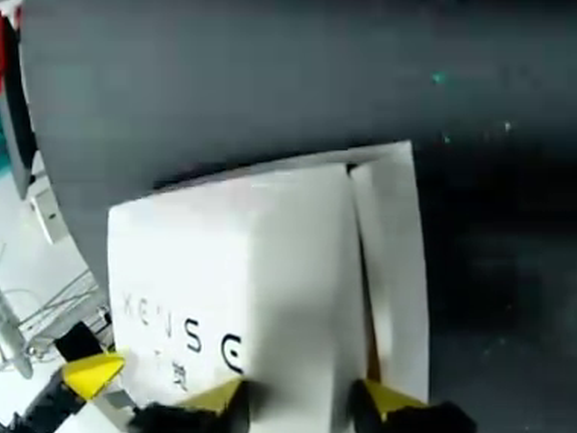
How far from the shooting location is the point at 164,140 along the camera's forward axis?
201 millimetres

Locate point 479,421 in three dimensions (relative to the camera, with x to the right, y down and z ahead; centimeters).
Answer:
(10.9, 11.2, 12.8)

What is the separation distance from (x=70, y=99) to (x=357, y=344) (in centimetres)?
39.4

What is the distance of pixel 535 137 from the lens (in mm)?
77

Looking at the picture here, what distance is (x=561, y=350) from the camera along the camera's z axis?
0.088m

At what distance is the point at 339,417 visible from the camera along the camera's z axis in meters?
0.089

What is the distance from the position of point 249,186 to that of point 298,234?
1.09 inches

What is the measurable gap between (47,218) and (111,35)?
2651 millimetres

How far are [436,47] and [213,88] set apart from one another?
111mm

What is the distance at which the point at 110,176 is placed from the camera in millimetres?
289

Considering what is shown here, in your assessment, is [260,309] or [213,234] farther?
[213,234]

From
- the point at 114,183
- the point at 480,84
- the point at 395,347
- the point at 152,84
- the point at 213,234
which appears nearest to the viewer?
the point at 480,84

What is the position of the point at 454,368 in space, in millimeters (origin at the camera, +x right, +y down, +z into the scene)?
(82, 72, 128)

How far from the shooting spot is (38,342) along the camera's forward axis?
1.189 m

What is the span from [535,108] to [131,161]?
26.8 centimetres

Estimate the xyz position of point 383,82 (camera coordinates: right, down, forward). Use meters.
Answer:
(0.033, -0.049, 0.104)

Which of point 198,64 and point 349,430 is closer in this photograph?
point 349,430

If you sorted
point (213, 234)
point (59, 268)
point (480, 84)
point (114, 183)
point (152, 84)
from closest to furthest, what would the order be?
point (480, 84), point (213, 234), point (152, 84), point (114, 183), point (59, 268)

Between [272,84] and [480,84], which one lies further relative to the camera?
[272,84]

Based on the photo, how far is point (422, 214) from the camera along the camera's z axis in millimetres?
115

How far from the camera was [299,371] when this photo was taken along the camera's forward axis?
0.093 meters

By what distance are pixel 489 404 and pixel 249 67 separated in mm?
207

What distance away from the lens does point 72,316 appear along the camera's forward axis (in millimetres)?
1419
